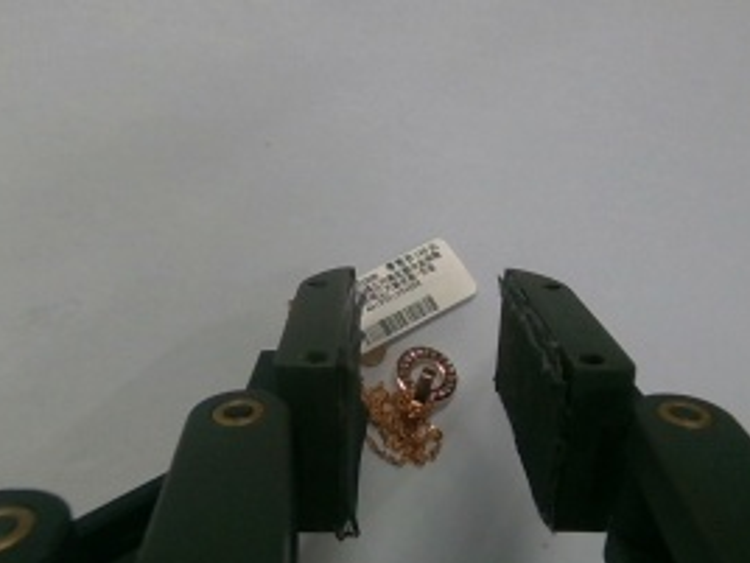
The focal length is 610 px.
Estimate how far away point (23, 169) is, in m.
0.13
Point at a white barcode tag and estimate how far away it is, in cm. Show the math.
Position in the image: (421, 284)
Endpoints: (390, 260), (421, 323)
Apparent span = √((421 - 390)² + (323 - 260)²) = 70 px
Physical span ≈ 1.5 cm
Depth = focal length · physical span / apparent span = 610 · 1.5 / 70 = 13.1 cm
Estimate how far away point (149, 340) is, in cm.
11.6
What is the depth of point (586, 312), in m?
0.09
